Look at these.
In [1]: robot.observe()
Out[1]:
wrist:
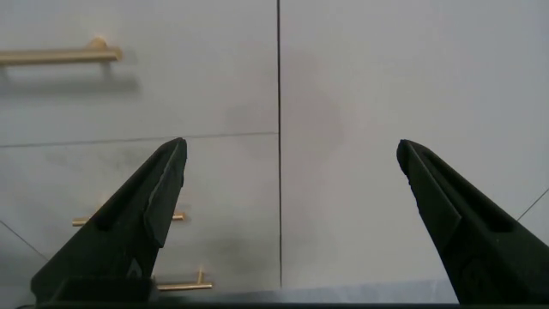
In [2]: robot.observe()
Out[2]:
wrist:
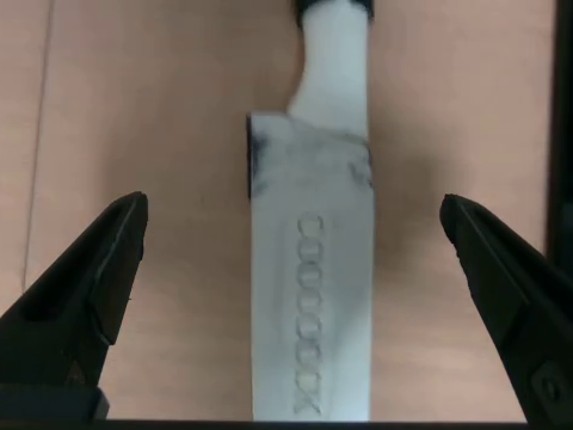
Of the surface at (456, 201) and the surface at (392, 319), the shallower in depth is the surface at (456, 201).
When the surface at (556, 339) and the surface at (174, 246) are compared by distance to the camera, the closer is the surface at (556, 339).
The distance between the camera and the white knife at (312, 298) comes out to 131 millimeters.
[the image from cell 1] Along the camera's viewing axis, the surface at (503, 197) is 464 millimeters out.
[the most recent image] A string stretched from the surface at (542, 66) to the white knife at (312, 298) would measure 126 millimeters.
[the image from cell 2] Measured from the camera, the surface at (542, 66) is 153 millimeters away.
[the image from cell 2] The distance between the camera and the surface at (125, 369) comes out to 141 millimeters.
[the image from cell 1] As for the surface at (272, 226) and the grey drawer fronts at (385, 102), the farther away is the surface at (272, 226).
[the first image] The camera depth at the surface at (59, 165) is 336 millimeters.
